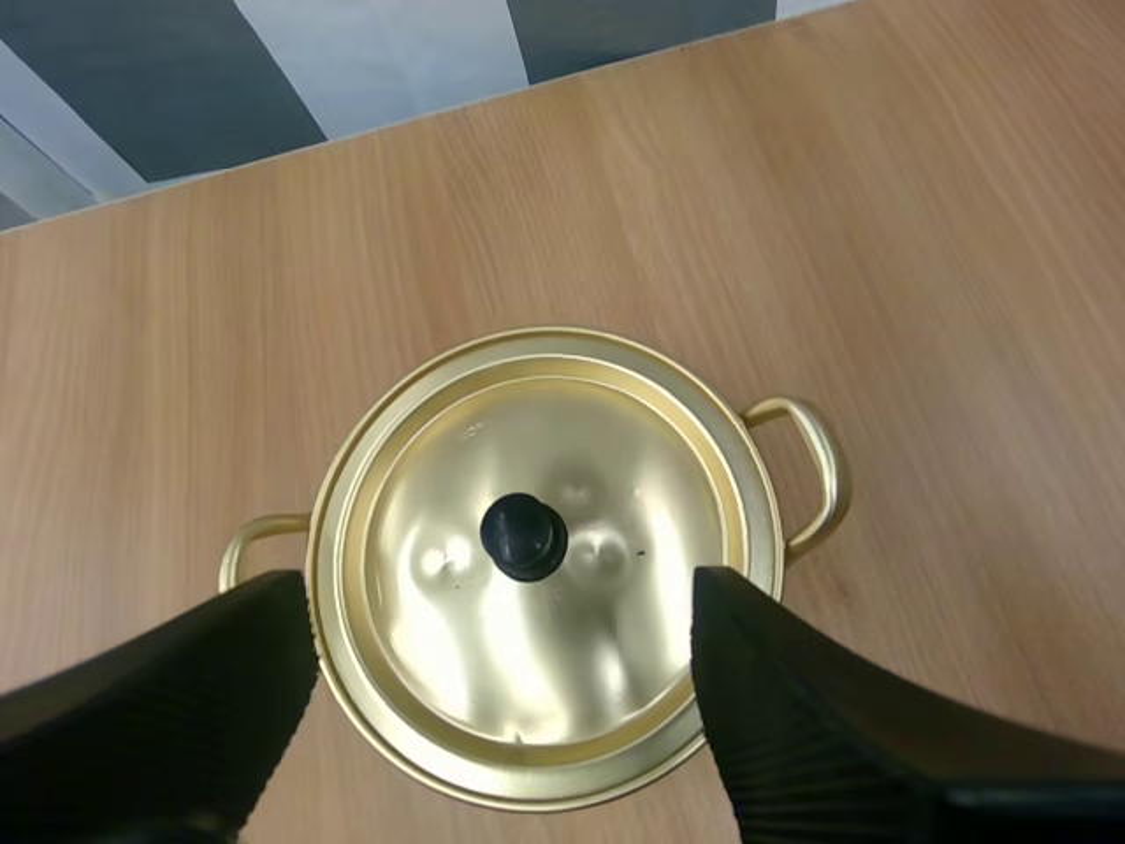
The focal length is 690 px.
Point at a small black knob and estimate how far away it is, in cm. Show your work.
Position in the image: (521, 528)
Endpoints: (501, 570), (545, 505)
Span in the image = √((545 - 501)² + (570 - 505)²) = 78 px
Real span ≈ 2.7 cm
Distance from the camera = focal length · real span / span in the image = 690 · 2.7 / 78 = 23.9 cm
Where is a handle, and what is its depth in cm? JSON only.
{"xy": [814, 429], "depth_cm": 23.3}
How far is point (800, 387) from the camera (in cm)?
33.6
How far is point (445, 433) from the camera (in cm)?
27.3
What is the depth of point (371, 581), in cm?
25.8
